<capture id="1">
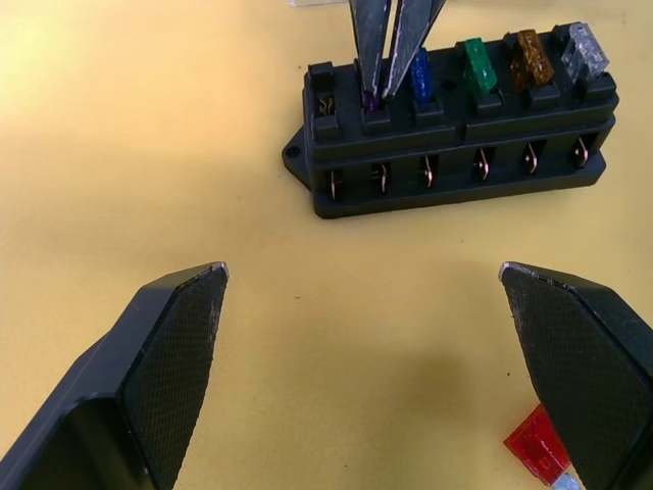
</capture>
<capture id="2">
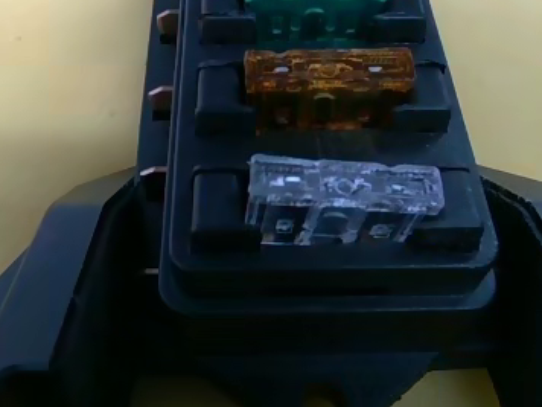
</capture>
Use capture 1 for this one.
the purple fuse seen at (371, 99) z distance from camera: 13 cm
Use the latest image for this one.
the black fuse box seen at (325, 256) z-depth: 7 cm
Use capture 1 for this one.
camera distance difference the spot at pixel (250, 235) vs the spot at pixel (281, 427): 3 cm
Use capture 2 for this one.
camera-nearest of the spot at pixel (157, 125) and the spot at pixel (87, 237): the spot at pixel (87, 237)
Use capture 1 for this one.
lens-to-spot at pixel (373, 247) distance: 14 cm
